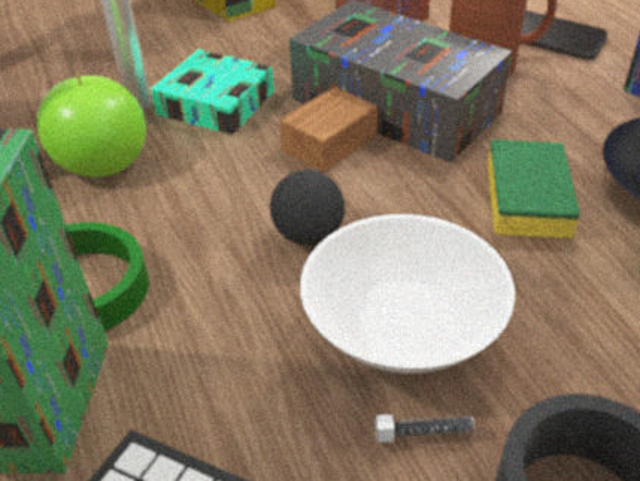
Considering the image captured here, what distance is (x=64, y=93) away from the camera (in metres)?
0.595

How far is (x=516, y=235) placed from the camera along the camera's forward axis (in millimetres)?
570

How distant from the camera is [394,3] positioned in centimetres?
80.1

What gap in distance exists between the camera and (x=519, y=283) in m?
0.533

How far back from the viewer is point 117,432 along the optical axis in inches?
17.68

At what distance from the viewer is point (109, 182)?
63.3 cm
